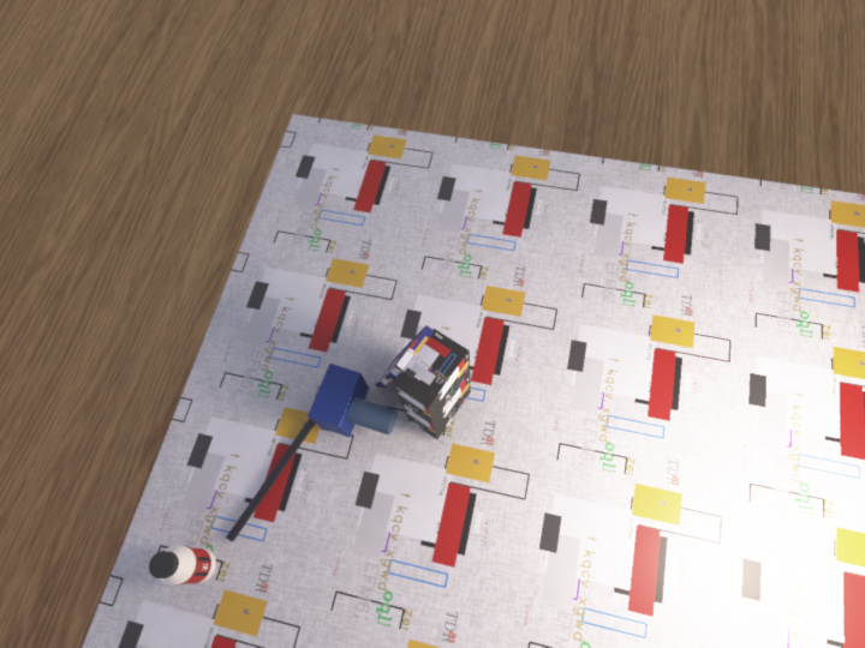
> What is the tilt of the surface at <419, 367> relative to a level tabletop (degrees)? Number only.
0
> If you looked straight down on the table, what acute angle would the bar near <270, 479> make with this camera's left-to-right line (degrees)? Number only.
58
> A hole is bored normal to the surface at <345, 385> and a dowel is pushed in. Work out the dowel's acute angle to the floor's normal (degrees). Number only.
0
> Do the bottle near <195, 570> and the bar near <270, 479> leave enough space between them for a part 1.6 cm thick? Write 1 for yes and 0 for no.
1
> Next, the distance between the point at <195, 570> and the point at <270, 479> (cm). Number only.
14.4
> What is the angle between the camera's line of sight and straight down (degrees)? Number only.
23
